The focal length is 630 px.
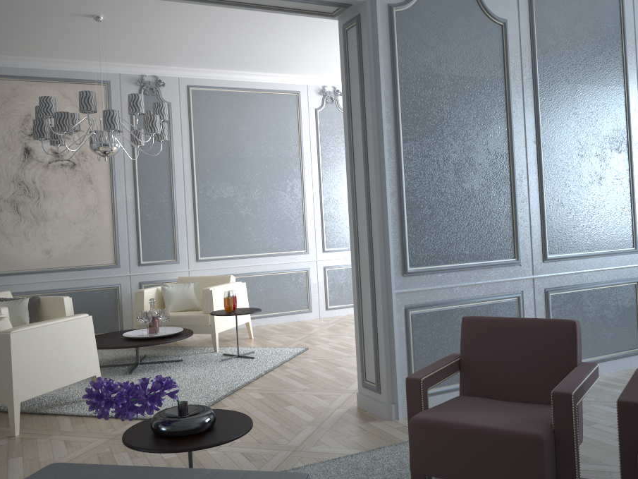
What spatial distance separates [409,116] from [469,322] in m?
1.29

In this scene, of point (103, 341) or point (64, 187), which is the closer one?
point (103, 341)

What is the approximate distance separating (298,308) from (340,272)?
66 centimetres

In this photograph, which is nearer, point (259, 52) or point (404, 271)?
point (404, 271)

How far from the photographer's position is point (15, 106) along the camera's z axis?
5.78m

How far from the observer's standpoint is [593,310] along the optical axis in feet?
12.9

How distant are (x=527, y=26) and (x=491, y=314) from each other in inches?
68.2

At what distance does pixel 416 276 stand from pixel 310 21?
2.79m

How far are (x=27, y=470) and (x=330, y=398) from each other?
1.66 metres

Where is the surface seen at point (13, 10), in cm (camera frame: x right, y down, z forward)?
(-226, -169, 460)

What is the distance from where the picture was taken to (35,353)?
3544 millimetres

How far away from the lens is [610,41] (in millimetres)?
4020

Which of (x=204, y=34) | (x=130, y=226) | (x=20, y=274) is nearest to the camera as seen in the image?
(x=204, y=34)

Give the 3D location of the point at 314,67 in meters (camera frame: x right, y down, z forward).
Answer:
(-0.04, -1.84, 6.66)

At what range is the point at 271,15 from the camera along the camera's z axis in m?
4.97

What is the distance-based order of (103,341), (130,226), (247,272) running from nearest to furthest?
(103,341)
(130,226)
(247,272)

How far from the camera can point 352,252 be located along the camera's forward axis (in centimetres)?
351

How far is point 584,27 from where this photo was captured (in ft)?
12.9

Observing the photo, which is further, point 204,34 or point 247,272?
point 247,272

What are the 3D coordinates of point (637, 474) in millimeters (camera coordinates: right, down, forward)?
(919, 677, 1811)

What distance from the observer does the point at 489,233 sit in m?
3.56

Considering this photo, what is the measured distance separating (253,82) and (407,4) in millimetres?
3721

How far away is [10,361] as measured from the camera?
338cm
